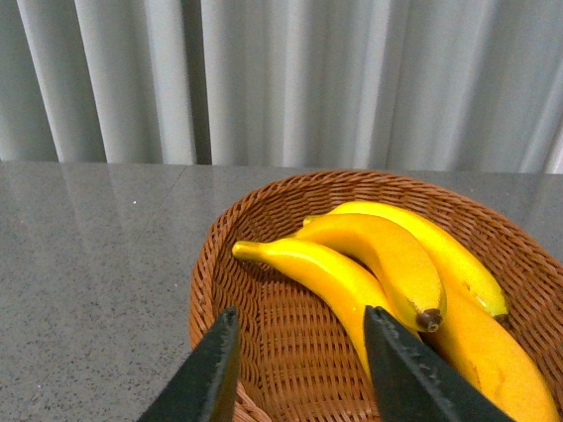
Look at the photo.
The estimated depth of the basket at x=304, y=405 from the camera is 24.6 cm.
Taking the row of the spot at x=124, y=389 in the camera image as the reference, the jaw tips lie above it.
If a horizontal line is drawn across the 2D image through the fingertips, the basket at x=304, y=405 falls below it.
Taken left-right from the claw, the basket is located 2.3 cm to the right.
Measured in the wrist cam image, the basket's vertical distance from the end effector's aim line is 15.0 cm down.
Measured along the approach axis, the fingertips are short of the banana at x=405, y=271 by 12.8 cm.
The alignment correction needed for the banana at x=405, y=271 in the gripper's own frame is 8.8 cm to the right and 8.0 cm down.
